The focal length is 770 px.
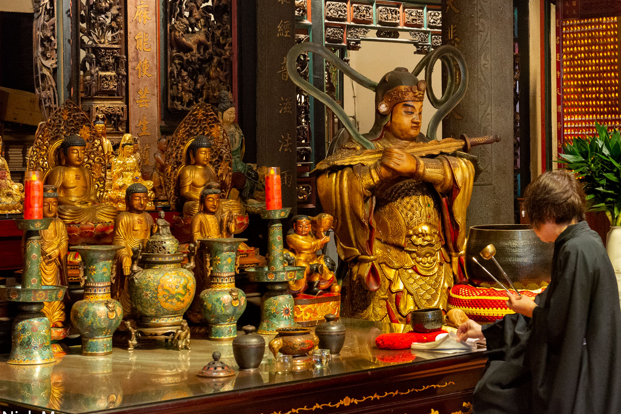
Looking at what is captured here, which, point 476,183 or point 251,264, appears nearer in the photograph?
point 251,264

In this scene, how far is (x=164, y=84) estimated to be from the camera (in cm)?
650

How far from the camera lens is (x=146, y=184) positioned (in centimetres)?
502

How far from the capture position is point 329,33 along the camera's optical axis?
8.13 meters

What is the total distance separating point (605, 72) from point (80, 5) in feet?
14.5

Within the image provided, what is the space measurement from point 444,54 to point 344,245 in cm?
109

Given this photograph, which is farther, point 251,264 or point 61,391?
point 251,264

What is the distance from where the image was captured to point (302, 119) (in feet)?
25.8

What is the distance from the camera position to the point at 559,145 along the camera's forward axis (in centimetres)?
702

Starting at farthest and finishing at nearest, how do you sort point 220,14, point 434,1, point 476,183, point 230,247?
point 434,1 > point 220,14 > point 476,183 > point 230,247

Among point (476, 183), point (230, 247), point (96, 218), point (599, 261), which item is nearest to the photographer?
point (599, 261)

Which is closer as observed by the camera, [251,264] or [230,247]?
[230,247]

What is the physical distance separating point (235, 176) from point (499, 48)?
1.89m

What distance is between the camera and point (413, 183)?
3620 millimetres

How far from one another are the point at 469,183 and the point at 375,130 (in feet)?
1.75

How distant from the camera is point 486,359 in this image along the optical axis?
241cm

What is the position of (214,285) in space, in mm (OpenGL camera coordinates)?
(-322, -264, -2601)

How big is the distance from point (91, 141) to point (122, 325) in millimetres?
950

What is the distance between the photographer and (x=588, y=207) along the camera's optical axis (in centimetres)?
316

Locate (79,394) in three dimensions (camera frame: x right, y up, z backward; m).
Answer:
(-0.57, -0.47, -1.92)

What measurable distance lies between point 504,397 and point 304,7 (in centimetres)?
628

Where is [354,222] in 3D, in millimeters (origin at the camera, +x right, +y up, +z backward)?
(201, -68, -3499)

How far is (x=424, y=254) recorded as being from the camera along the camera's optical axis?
11.7ft
